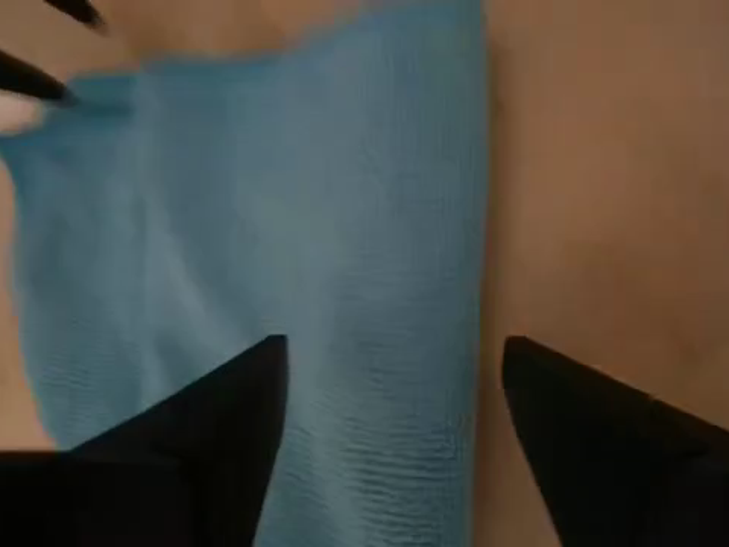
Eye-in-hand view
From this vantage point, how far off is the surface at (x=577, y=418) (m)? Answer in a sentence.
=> In this image, the depth of the surface at (x=577, y=418) is roughly 0.080 metres.
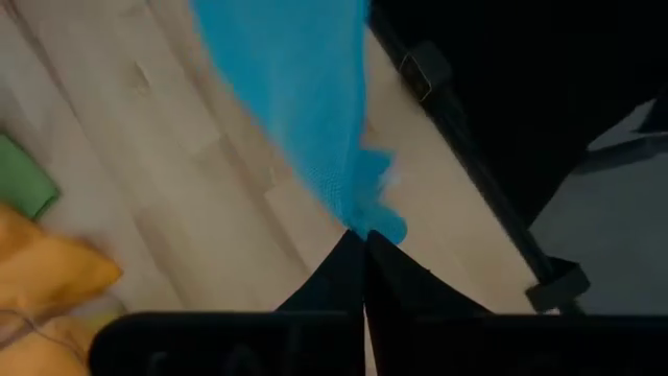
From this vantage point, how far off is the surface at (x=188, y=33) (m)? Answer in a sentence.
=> In this image, the depth of the surface at (x=188, y=33) is roughly 0.376 metres.
